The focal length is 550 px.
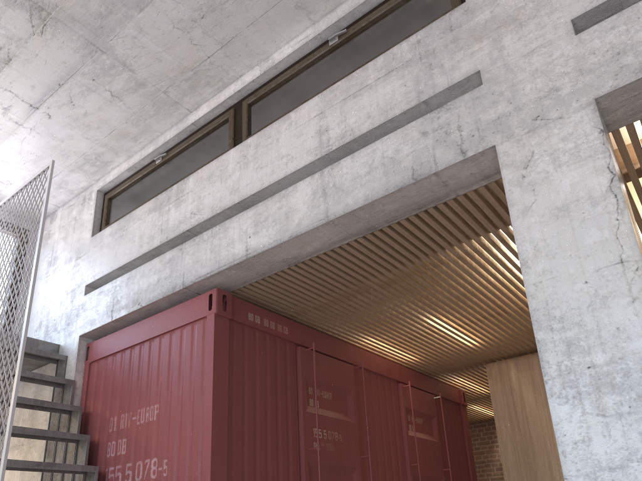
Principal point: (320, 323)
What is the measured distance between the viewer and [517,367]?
6.65 m

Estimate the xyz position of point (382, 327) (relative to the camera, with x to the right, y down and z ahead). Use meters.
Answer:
(0.64, 0.04, 5.71)

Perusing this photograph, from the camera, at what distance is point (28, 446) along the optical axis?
5.53 metres

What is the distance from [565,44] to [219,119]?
3.12 m

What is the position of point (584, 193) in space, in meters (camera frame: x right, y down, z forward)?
(1.30, -0.64, 2.71)

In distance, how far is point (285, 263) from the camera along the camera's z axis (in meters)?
4.30

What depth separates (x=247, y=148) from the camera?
4571 mm

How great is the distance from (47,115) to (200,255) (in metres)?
2.24

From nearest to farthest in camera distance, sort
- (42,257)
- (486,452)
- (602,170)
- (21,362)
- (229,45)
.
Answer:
(602,170)
(21,362)
(229,45)
(42,257)
(486,452)

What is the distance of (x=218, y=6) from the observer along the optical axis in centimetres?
428

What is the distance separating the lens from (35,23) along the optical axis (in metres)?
4.33

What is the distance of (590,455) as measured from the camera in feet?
7.82

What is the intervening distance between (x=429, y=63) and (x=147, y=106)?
2881 millimetres

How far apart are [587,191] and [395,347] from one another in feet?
12.3

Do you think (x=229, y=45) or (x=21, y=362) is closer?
(x=21, y=362)

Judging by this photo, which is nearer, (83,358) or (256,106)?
(256,106)

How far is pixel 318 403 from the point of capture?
5230mm

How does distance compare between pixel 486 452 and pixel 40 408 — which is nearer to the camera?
pixel 40 408

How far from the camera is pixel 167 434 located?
4.42 m

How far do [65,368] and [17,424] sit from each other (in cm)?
97

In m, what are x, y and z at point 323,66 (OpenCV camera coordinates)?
(0.02, -2.06, 4.41)

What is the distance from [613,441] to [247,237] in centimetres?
289

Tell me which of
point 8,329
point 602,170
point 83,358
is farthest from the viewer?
point 83,358
